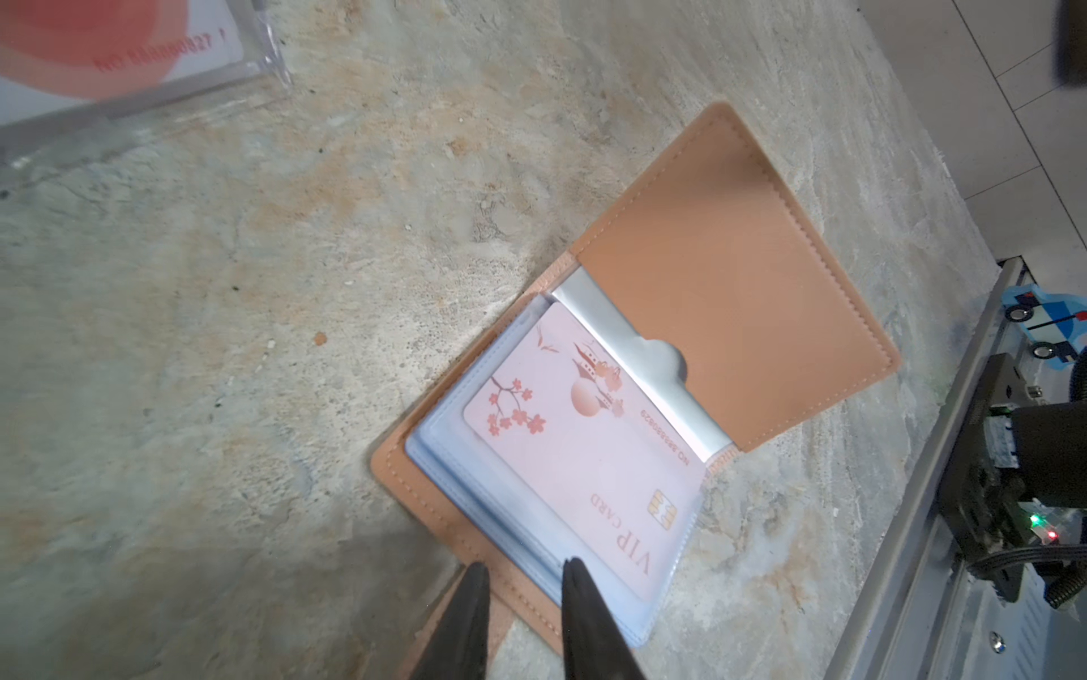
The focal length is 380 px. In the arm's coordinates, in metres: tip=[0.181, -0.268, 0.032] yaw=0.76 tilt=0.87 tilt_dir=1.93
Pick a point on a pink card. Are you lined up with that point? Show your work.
Pink card: pixel (564, 416)
Spot straight below the gripper: (510, 564)
Gap right in the image ≈ 0.017 m
Gap up in the image ≈ 0.039 m
Image right, in the arm's axes = (cos(yaw), sin(yaw)) = (cos(0.76), sin(0.76)) = (0.725, 0.689)
Image up, in the arm's axes = (-sin(yaw), cos(yaw)) = (-0.689, 0.725)
Move = gap right * image right + gap up * image up = 0.017 * (0.725, 0.689) + 0.039 * (-0.689, 0.725) = (-0.015, 0.040) m
Goal = tip + move = (0.181, -0.268) + (-0.015, 0.040) = (0.166, -0.228) m
Length of the move = sqrt((-0.015)^2 + 0.040^2) = 0.043 m
Lined up (within 0.02 m)? 0.043 >= 0.02, so no
